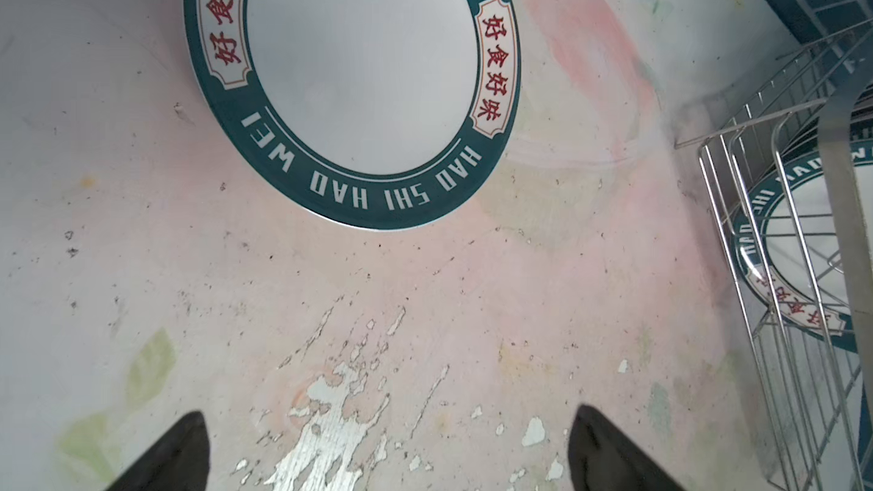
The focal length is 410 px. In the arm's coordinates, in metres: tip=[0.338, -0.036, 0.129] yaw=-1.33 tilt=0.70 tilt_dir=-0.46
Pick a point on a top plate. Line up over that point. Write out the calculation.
Top plate: pixel (351, 19)
Spot straight below the gripper: (264, 313)
Gap right in the picture ≈ 0.042 m
Gap up in the picture ≈ 0.143 m
Picture right, in the arm's axes = (cos(yaw), sin(yaw)) = (cos(-1.33), sin(-1.33)) = (0.238, -0.971)
Picture up, in the arm's axes = (-sin(yaw), cos(yaw)) = (0.971, 0.238)
Move = gap right × picture right + gap up × picture up = 0.042 × (0.238, -0.971) + 0.143 × (0.971, 0.238) = (0.149, -0.007) m
Target = tip + move = (0.338, -0.036) + (0.149, -0.007) = (0.487, -0.043) m
Length of the move = √(0.149² + (-0.007)²) = 0.149 m
Already lined up (within 0.02 m)? 0.149 ≥ 0.02, so no
